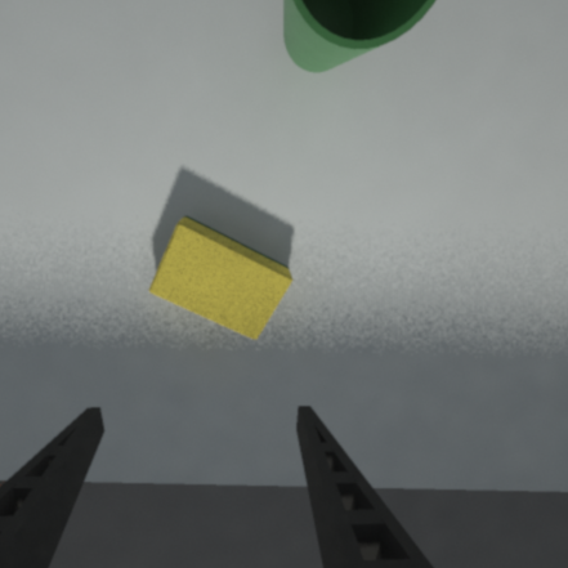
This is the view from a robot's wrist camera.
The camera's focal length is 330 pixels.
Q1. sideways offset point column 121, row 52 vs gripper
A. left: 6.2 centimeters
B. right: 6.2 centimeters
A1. A.

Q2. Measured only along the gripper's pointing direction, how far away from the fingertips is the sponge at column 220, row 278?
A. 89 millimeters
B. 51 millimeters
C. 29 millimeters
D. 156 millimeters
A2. D.

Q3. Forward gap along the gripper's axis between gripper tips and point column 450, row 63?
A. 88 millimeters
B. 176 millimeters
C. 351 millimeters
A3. B.

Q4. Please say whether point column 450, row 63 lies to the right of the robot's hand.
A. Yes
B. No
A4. A.

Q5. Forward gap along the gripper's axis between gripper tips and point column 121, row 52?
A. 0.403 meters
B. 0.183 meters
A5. B.

